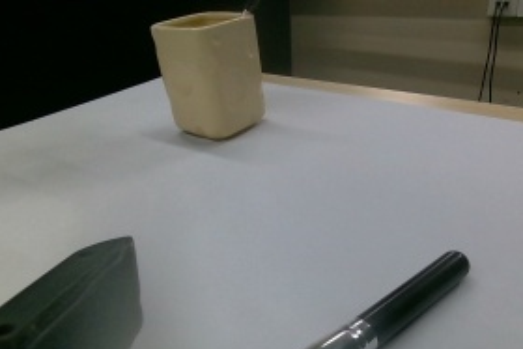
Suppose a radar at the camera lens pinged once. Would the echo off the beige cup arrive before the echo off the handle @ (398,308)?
no
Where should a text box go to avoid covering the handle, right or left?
left
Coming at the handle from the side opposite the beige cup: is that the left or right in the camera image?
right
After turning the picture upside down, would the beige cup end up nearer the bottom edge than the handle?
yes
